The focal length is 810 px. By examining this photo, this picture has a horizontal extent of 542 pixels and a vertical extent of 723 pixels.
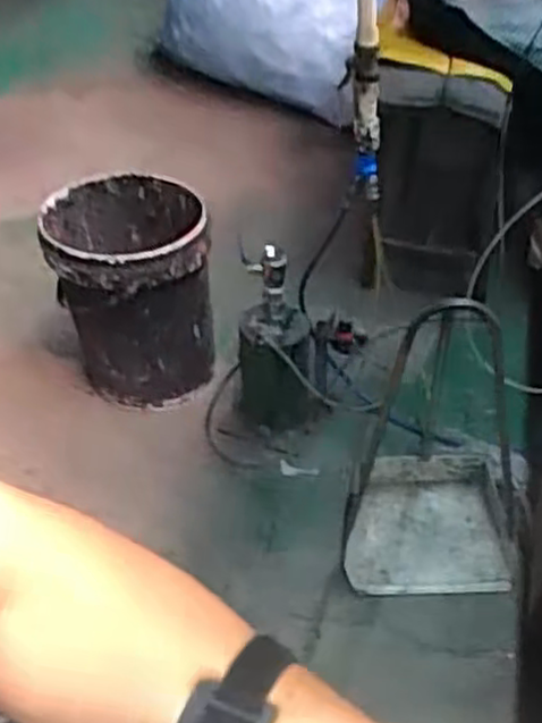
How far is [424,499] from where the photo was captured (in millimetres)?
1681

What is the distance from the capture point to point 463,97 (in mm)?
2022

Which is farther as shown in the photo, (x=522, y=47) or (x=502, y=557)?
(x=522, y=47)

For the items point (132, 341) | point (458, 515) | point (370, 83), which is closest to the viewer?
point (370, 83)

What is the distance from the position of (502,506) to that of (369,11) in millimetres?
907

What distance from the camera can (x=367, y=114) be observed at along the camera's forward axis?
1.44 metres

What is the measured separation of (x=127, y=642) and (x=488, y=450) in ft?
4.84

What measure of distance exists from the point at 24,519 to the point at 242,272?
139.2 centimetres

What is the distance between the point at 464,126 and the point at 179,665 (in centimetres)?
192.7

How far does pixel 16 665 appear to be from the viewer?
1.088 ft

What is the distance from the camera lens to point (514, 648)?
4.408 ft

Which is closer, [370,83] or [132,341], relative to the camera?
[370,83]

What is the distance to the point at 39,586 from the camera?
1.107 ft

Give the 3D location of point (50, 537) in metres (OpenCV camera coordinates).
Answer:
(-0.093, 0.077, 0.354)

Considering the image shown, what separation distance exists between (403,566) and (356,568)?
11.0 centimetres

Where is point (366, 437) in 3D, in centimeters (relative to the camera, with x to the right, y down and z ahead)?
(20.5, 16.8, 171.9)

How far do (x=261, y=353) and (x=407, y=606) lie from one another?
24.76 inches

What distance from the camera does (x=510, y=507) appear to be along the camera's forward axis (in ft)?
5.26

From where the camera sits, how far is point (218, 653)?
338 mm

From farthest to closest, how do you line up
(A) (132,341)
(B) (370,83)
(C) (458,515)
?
(A) (132,341)
(C) (458,515)
(B) (370,83)

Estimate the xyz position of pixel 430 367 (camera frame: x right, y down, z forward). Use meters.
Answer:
(0.379, 0.022, 1.921)

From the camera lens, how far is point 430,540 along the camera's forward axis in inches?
62.90

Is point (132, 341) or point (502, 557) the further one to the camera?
point (132, 341)
